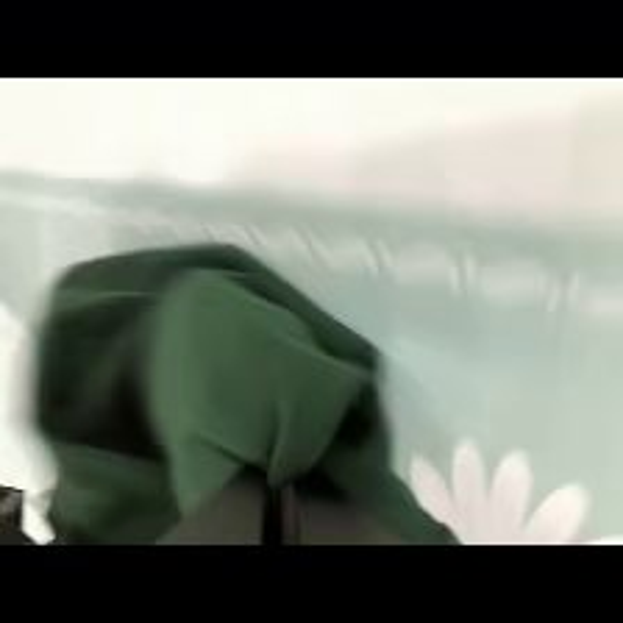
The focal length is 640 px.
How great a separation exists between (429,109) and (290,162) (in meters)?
0.07

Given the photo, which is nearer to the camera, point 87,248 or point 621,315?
point 621,315

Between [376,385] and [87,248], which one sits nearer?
[376,385]

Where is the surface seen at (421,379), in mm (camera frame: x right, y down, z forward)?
(55, 12, 231)

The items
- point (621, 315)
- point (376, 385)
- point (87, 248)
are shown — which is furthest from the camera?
point (87, 248)

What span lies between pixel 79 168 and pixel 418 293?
0.789 feet

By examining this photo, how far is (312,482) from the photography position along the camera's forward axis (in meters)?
0.17

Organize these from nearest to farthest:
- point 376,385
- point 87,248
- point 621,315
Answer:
point 621,315 → point 376,385 → point 87,248

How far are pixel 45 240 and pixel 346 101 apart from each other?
10.64 inches

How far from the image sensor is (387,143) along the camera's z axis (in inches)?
8.69

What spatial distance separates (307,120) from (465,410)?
0.12m

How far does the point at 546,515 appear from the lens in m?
0.21

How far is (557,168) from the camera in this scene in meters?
0.18

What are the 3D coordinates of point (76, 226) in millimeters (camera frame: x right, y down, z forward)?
(-122, -75, 402)

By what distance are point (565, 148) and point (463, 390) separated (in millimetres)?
83

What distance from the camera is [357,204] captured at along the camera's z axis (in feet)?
0.78

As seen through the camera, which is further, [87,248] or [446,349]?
[87,248]

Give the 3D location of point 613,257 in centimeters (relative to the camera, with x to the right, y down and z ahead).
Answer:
(9.4, -2.4, 17.5)

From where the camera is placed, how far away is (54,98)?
0.39m

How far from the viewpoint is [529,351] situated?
199mm

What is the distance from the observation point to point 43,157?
406 mm

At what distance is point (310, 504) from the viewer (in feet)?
0.50

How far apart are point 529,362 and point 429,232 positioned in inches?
2.09
